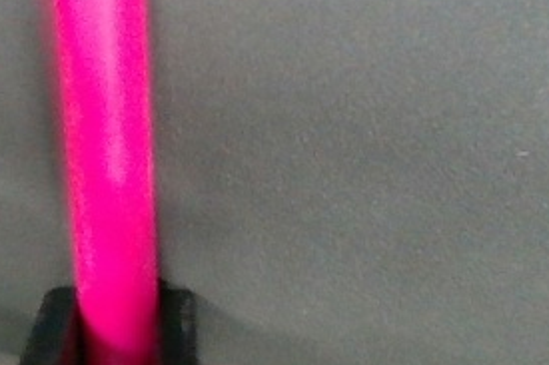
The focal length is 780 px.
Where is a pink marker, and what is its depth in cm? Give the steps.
Location: (98, 170)
Edges: (58, 107), (152, 102)
Size in pixels = sqrt((152 - 58)**2 + (107 - 102)**2) = 94 px
Actual size ~ 1.7 cm
Distance from the camera = focal length * actual size / size in pixels = 780 * 1.7 / 94 = 14.1 cm
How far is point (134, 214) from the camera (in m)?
0.139
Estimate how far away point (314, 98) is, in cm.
14.2
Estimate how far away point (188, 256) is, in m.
0.155
